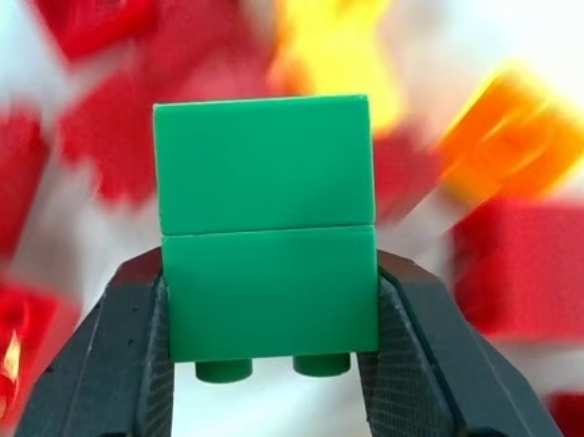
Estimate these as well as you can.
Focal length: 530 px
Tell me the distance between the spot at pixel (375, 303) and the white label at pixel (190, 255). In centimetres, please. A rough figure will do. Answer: I can't answer that: there isn't a white label in the photo.
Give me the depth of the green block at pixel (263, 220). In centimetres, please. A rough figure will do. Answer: about 8 cm
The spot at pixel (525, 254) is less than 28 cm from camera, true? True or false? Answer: true
